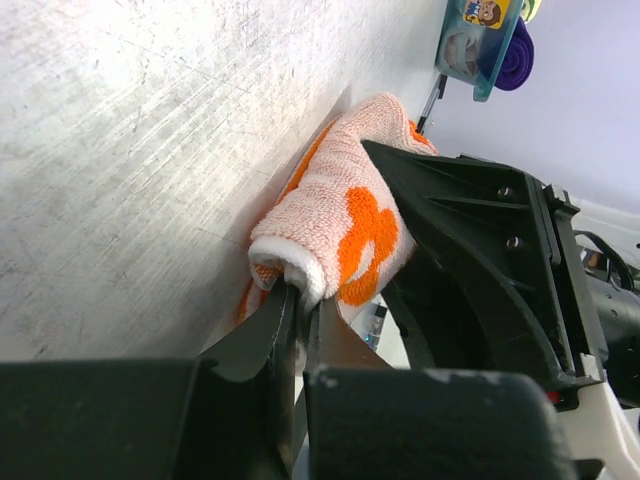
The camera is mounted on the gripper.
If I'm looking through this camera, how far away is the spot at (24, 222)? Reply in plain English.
Close to 6 cm.

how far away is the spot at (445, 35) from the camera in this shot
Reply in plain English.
It's about 53 cm away.

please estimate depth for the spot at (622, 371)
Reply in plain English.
The spot at (622, 371) sits about 17 cm away.

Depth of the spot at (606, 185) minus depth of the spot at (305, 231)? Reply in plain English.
The spot at (606, 185) is farther by 68 cm.

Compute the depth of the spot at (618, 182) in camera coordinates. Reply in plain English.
79 cm from the camera.

